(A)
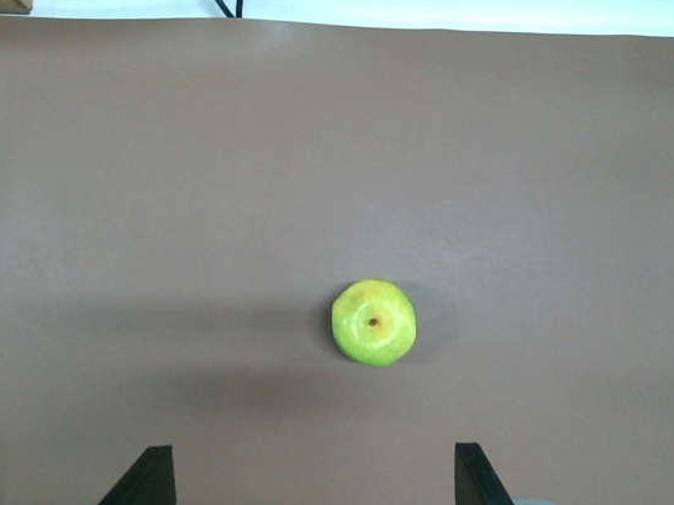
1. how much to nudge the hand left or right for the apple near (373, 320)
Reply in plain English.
The arm's lateral step to align the jaws with the apple near (373, 320) is 1.5 inches right.
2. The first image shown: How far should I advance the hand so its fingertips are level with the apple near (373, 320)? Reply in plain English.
Ignoring sideways offset, the apple near (373, 320) is ahead of the fingertips along the gripper's axis by 10.2 inches.
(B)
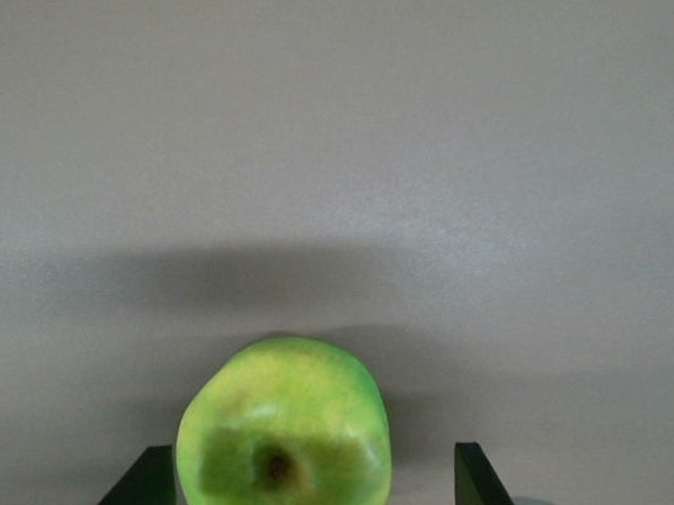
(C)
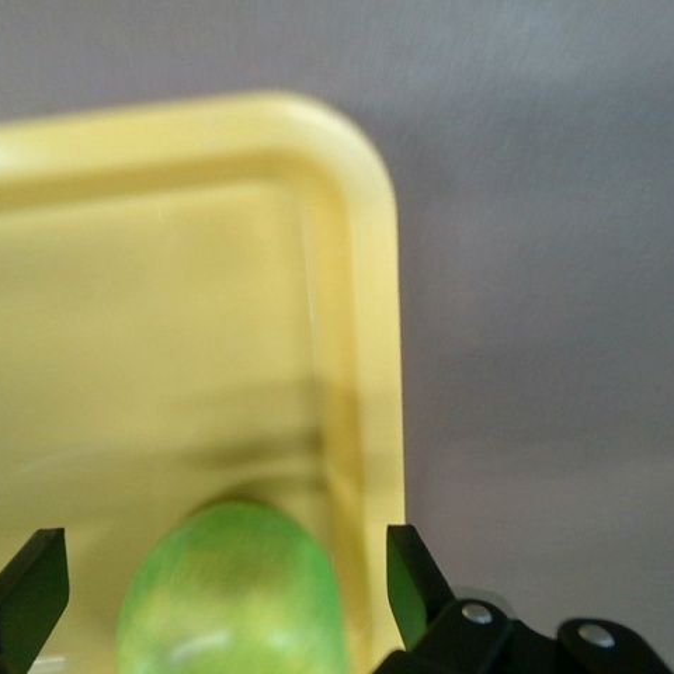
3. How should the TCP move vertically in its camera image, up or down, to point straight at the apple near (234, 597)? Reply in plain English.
From the wrist cam's viewpoint, getting the tool on the apple near (234, 597) means going down.
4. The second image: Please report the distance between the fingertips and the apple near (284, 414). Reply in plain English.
Distance from the fingertips to the apple near (284, 414): 0.7 inches.
